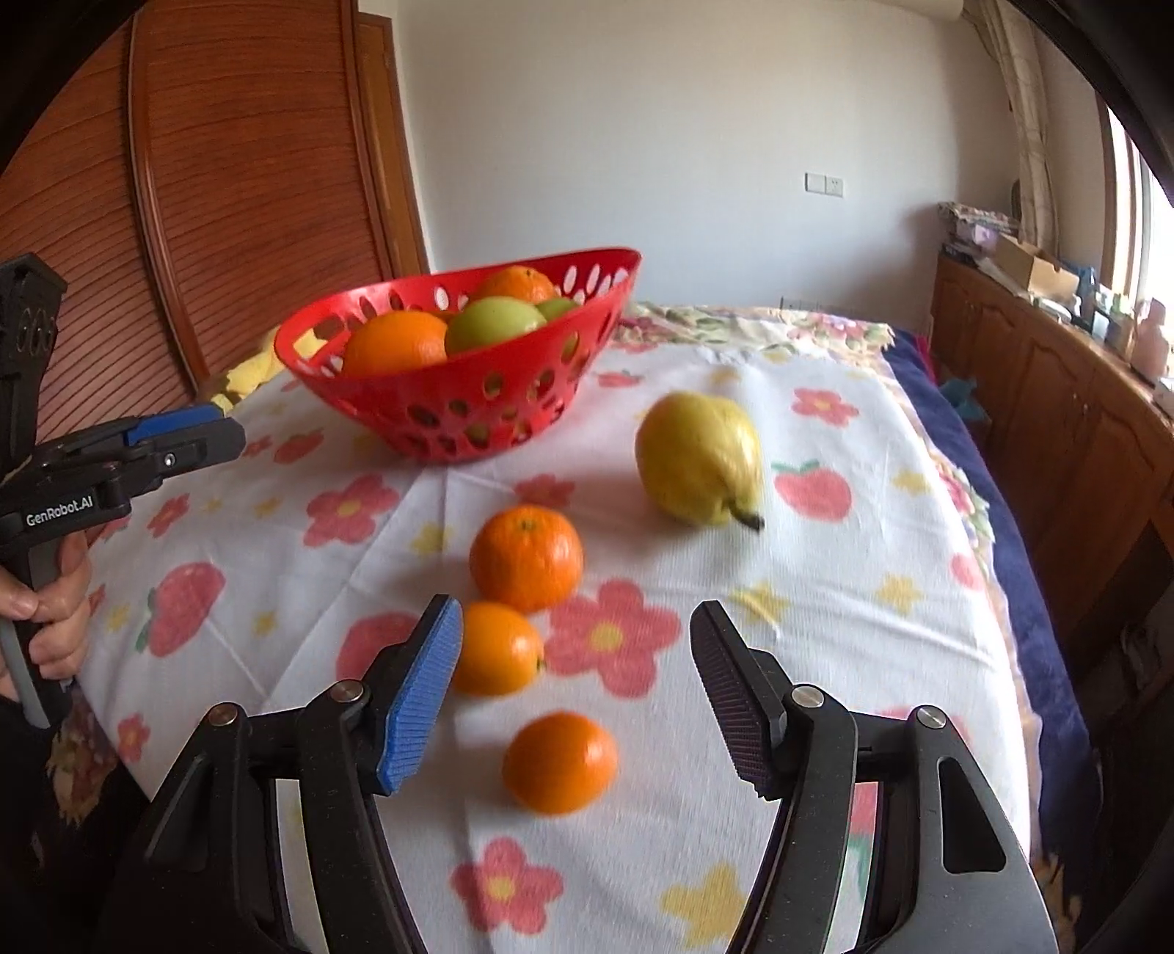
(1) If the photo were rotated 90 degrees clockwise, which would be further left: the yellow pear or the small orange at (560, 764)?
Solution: The small orange
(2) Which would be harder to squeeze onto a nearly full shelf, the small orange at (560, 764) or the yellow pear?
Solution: The yellow pear
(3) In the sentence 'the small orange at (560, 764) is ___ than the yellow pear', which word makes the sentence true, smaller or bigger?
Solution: Smaller
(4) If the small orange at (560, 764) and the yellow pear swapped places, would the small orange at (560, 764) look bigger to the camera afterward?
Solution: No
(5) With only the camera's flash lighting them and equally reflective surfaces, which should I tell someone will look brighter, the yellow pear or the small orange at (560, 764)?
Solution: The small orange
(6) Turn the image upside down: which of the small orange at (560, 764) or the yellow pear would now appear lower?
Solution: The yellow pear
